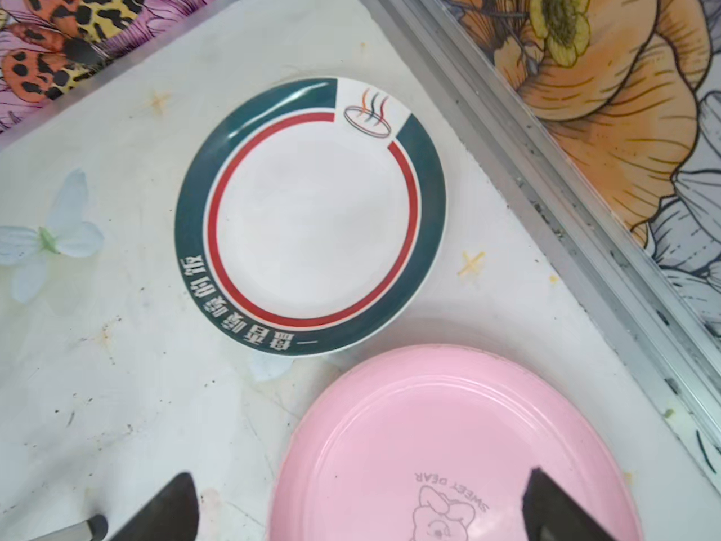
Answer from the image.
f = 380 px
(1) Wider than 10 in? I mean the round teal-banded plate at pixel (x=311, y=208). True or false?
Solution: false
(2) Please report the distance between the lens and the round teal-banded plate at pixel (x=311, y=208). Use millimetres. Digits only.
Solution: 293
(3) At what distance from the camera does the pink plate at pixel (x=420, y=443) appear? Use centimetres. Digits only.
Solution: 24.5
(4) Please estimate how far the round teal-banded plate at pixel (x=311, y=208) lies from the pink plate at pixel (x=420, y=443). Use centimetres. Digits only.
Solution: 17.4
